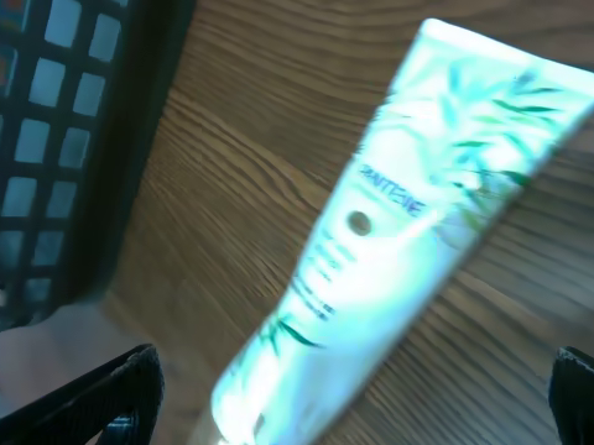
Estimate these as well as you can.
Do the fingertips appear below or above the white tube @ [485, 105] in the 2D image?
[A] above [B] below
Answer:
[B] below
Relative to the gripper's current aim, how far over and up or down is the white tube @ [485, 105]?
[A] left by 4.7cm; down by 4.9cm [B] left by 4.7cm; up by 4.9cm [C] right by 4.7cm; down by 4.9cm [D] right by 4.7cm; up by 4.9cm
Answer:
[D] right by 4.7cm; up by 4.9cm
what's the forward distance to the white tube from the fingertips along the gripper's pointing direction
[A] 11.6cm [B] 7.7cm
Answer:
[B] 7.7cm
